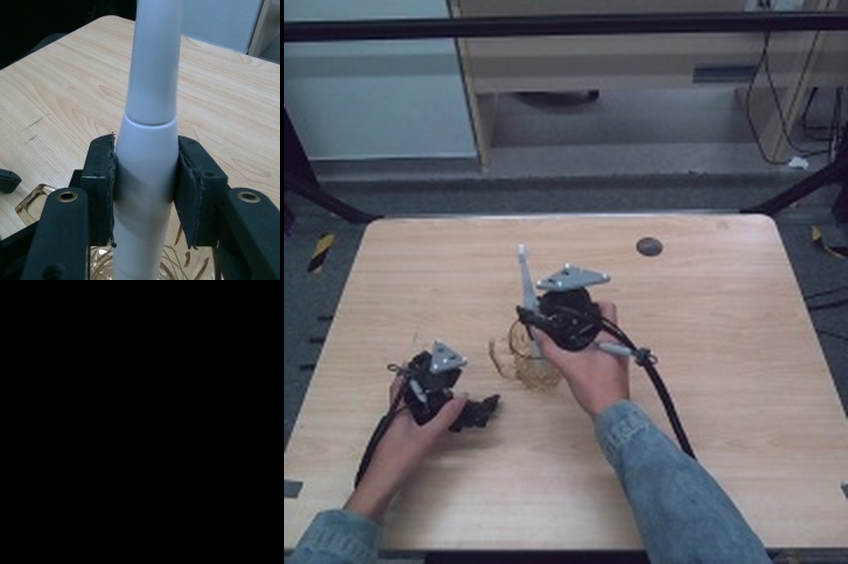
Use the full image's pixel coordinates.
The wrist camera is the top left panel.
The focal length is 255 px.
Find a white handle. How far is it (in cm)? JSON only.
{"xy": [148, 175], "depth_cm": 8.5}
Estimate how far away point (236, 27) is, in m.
1.239
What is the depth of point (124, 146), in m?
0.085
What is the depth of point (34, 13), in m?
1.413
